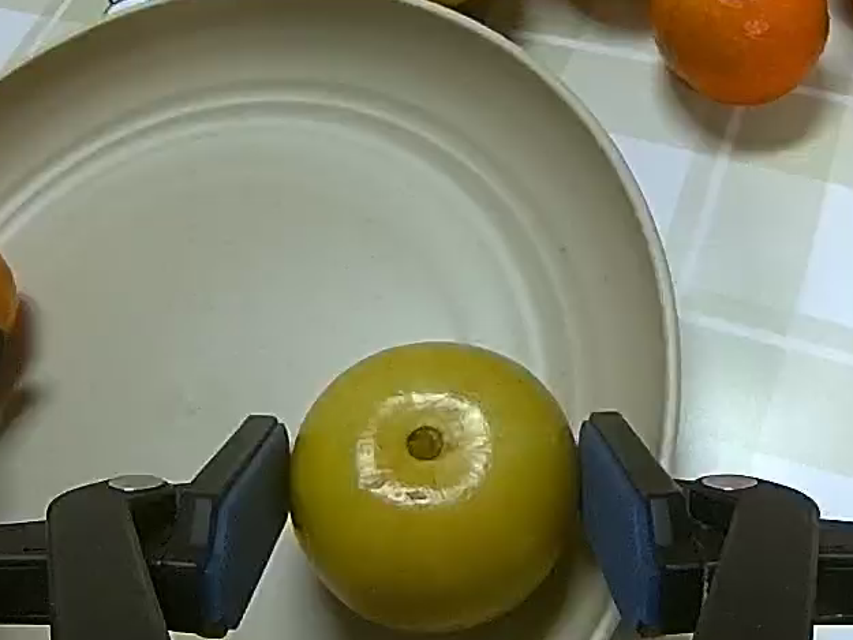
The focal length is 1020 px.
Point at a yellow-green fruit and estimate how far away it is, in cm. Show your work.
Location: (434, 483)
Edge pixels: (433, 343), (433, 635)
Span in pixels = 635 - 343 = 292 px
True span ≈ 4.0 cm
Depth = focal length · true span / span in pixels = 1020 · 4.0 / 292 = 14.0 cm
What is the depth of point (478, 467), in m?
0.128
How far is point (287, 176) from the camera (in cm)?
22.8
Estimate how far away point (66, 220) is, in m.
0.237
